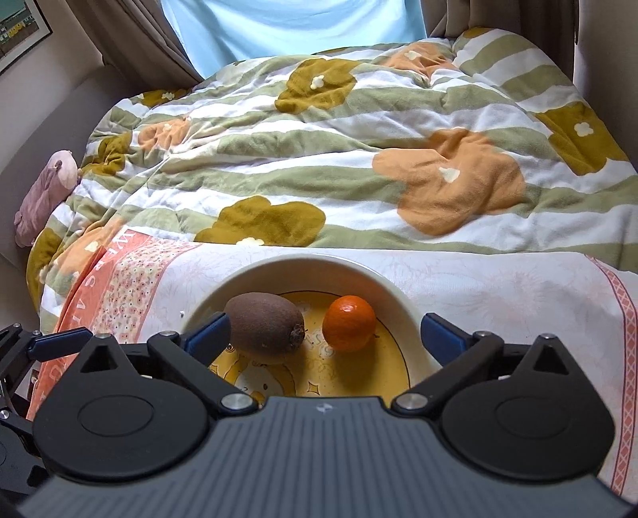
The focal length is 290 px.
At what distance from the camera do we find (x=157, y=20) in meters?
0.935

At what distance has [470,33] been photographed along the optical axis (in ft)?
2.220

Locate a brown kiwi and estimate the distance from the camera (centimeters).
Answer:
(264, 326), 18.6 centimeters

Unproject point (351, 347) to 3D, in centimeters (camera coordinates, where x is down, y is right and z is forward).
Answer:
(6.5, 1.8, 18.1)

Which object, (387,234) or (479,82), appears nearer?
(387,234)

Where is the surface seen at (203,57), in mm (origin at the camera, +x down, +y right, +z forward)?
(-980, -626, 1240)

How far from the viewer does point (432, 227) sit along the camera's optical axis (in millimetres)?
447

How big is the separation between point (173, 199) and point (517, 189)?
799mm

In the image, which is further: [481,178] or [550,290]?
[481,178]

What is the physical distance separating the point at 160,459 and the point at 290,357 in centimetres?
17.7

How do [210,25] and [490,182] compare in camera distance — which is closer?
[490,182]

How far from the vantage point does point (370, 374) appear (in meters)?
0.183

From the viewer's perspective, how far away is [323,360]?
0.653 feet

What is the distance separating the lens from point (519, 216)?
41.1 centimetres

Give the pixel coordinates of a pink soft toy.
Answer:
(48, 188)

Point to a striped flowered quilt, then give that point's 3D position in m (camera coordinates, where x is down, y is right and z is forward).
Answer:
[319,152], at (-0.203, -0.006, 0.628)

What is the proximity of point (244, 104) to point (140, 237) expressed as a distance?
0.621 meters

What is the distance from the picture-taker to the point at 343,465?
40 millimetres

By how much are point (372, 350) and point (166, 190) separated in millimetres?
786

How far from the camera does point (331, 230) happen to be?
489 millimetres

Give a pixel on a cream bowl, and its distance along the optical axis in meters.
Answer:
[302,266], 0.219 meters

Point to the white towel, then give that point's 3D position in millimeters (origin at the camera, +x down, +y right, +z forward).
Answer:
[498,287], at (32, 133, 196)
